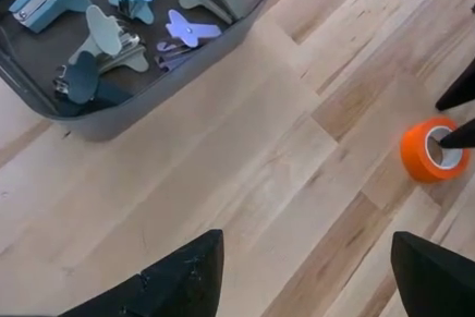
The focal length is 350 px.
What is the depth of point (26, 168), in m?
0.260
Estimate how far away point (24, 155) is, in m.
0.260
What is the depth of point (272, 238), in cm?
30.6
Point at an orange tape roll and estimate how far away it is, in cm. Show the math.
Pixel: (435, 165)
Endpoints: (420, 125), (446, 179)
Size in the image = √((446 - 420)² + (179 - 125)²) = 60 px
True size ≈ 5.8 cm
Depth = focal length · true size / size in the image = 350 · 5.8 / 60 = 33.8 cm
